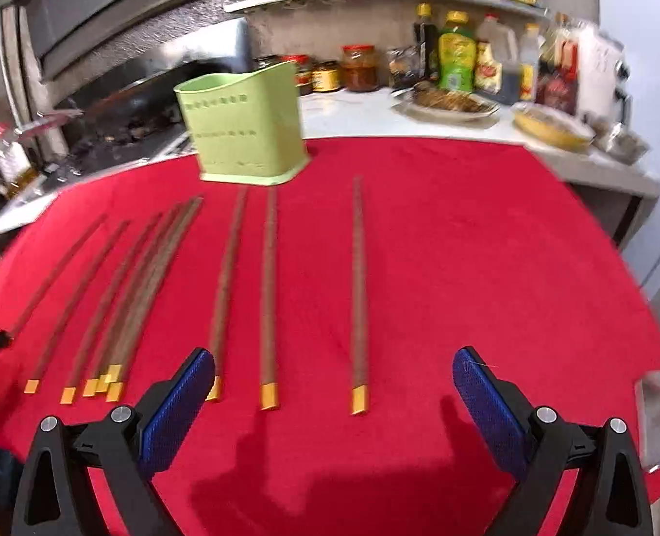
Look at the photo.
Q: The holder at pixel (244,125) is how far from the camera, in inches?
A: 11.4 inches
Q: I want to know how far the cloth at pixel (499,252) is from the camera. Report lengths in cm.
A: 22.7 centimetres
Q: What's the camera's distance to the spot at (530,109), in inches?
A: 17.1 inches
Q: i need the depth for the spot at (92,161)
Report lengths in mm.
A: 585 millimetres
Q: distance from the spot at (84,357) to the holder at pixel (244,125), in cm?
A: 27.9 centimetres
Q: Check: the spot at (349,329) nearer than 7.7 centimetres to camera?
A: no
